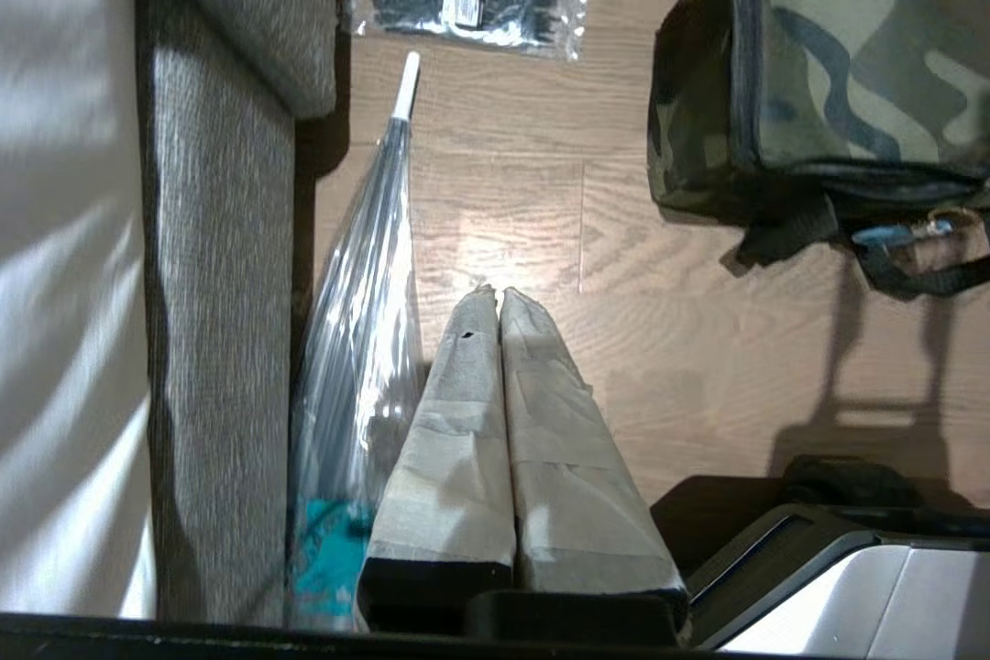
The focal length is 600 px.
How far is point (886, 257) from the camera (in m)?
0.562
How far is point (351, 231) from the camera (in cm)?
55.8
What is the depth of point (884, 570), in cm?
34.8
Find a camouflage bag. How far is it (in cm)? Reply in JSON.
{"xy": [836, 125], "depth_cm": 40.9}
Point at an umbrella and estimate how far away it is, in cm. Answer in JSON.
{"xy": [359, 386], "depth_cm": 52.4}
